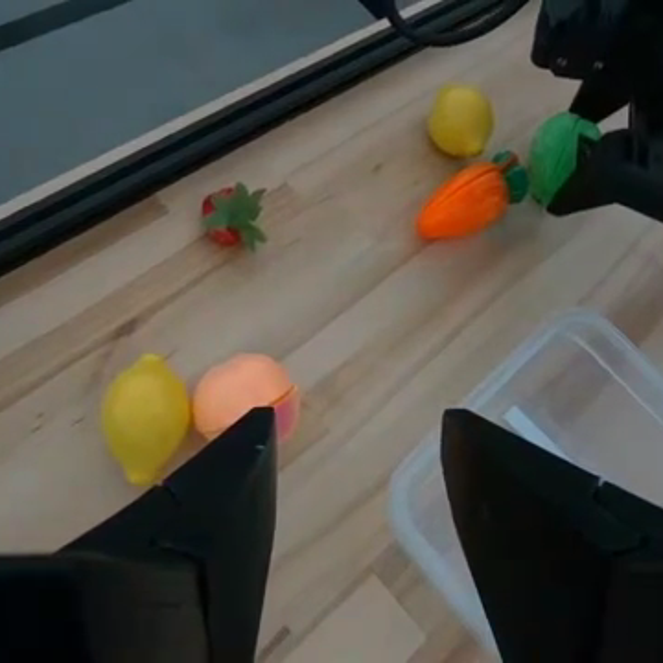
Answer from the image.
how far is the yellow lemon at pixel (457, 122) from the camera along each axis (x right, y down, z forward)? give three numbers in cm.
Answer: (10.3, -14.8, 41.0)
